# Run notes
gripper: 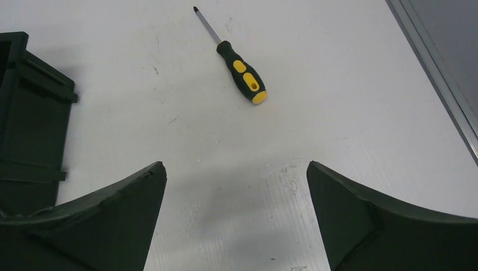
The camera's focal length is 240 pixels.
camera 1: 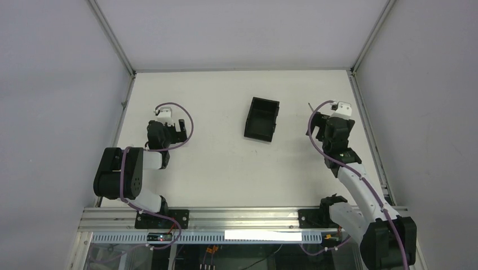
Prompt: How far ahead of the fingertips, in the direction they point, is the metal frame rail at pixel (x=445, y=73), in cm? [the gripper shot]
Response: 14.5

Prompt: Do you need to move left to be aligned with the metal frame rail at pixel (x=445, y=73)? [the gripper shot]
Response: No.

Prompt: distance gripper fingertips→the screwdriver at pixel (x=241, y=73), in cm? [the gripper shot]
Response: 13.3

